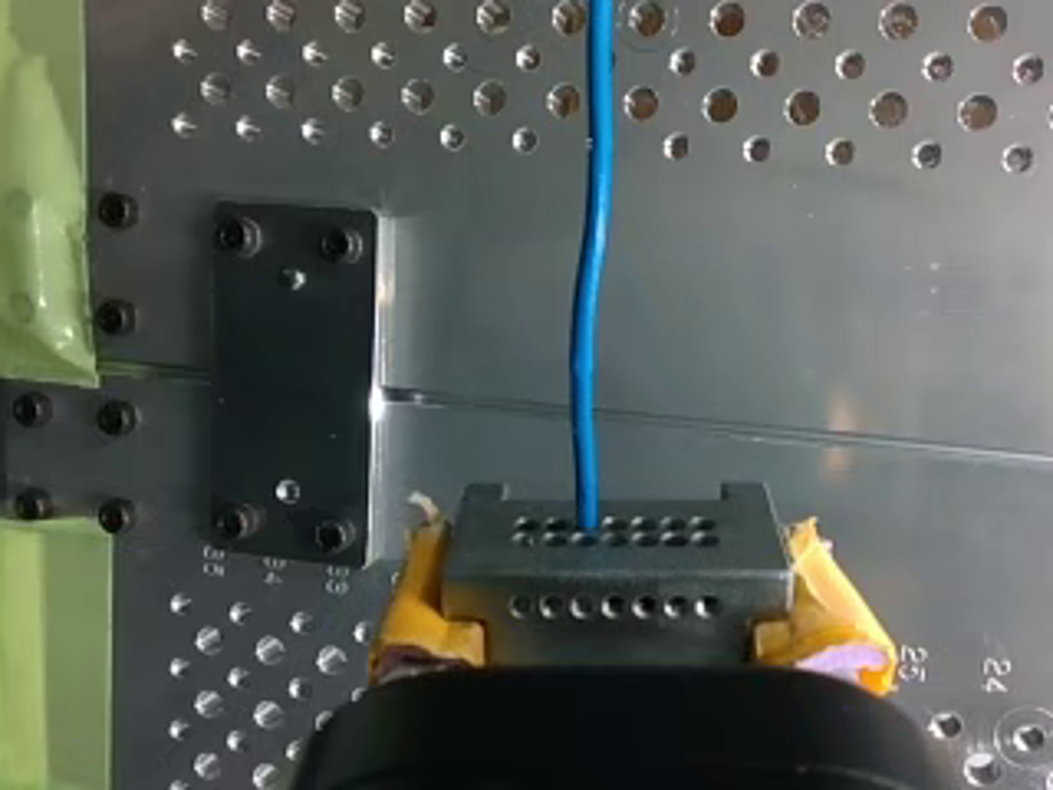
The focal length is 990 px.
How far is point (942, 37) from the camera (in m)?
0.232
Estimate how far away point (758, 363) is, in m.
0.251
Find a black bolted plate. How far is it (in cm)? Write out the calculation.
Position in the image: (291, 376)
Opposite edges: (287, 556), (296, 204)
Span in pixels = sqrt((296 - 287)^2 + (556 - 204)^2) = 352 px
Physical span: about 9.8 cm
Depth = focal length * physical span / span in pixels = 990 * 9.8 / 352 = 27.6 cm
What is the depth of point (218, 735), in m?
0.302
